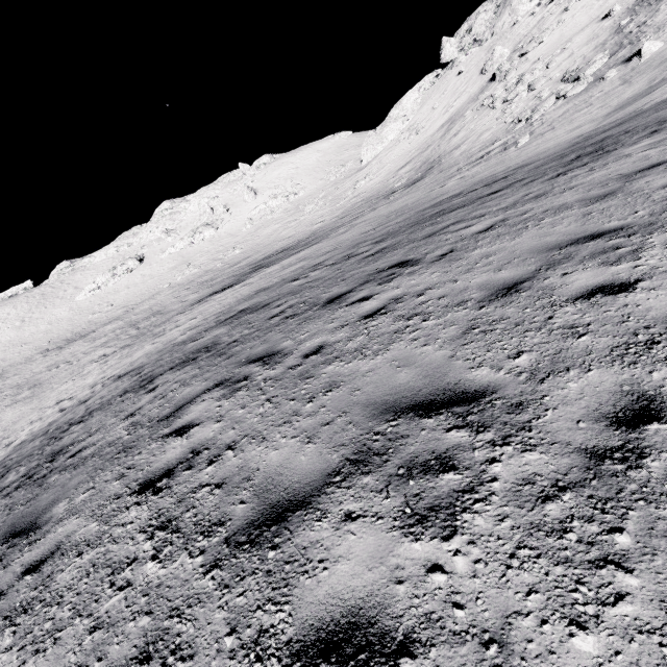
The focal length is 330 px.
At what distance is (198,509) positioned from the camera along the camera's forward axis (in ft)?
10.7

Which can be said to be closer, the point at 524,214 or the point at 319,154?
the point at 524,214

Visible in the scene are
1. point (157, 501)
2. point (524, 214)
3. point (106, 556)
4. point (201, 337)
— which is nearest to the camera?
point (106, 556)

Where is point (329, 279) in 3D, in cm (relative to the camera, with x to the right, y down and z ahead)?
(-12, -170, 1055)

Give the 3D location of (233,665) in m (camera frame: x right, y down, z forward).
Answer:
(-0.56, 1.87, 1.88)

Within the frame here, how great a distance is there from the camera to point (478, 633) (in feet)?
5.19

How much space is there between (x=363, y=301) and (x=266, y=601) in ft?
17.8

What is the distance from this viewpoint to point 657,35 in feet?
63.2

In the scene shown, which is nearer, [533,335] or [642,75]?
[533,335]

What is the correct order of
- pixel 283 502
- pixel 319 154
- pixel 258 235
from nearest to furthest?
pixel 283 502, pixel 258 235, pixel 319 154

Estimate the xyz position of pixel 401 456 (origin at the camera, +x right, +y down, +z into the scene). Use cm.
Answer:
(56, 101, 272)

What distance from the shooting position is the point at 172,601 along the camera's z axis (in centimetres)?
244

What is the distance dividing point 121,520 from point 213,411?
70.6 inches

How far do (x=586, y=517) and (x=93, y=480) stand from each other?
5.94 metres

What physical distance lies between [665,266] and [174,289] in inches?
2015

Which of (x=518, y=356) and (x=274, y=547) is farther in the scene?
(x=518, y=356)

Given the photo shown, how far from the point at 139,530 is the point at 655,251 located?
656 centimetres

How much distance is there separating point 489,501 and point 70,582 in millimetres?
3859

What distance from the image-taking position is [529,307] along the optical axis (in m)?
3.99

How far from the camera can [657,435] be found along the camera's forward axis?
6.81ft

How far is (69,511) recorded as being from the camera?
14.5 feet

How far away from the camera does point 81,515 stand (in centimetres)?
418

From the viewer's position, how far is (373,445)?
117 inches
